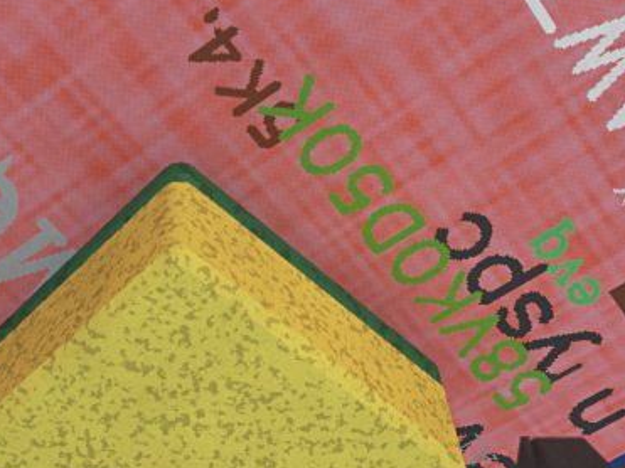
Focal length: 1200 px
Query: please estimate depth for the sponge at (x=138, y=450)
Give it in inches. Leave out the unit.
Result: 8.2
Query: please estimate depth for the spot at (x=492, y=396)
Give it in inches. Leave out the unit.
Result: 9.8
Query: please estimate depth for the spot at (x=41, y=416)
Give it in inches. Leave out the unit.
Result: 7.9
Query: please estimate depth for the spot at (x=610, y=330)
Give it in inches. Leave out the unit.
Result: 9.5
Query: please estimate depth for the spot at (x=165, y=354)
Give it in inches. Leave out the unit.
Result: 7.8
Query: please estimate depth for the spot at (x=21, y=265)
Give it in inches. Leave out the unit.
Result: 8.7
